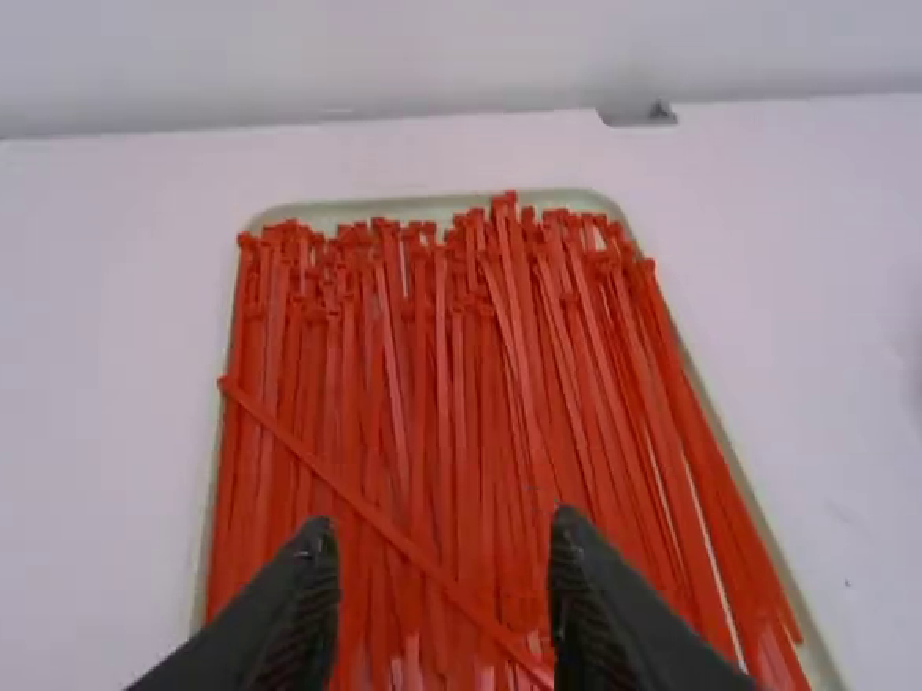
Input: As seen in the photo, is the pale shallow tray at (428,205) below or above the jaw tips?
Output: above
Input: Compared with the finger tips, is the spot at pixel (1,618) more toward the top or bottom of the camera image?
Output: bottom
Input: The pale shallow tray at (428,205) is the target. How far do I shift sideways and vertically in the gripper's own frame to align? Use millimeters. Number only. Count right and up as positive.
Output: (-10, -47)
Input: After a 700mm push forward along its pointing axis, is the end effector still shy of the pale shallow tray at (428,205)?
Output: no
